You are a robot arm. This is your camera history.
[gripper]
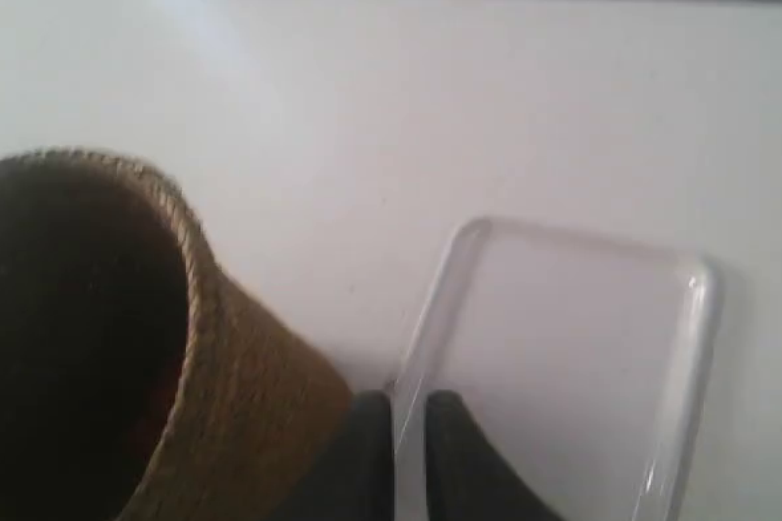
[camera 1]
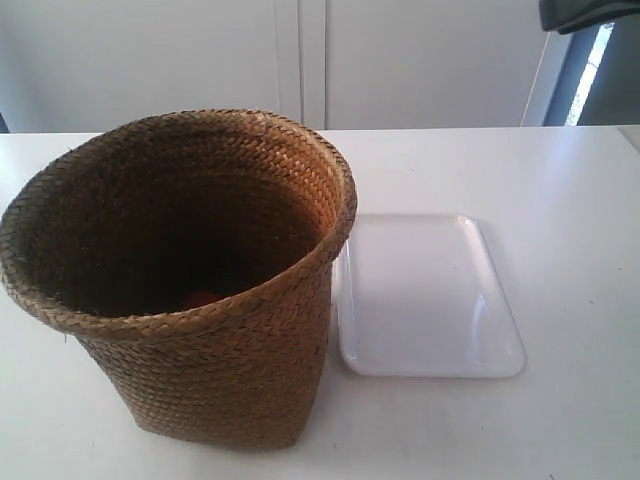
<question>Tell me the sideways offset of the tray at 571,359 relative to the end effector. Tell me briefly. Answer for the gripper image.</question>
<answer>Roughly 0.130 m right.</answer>
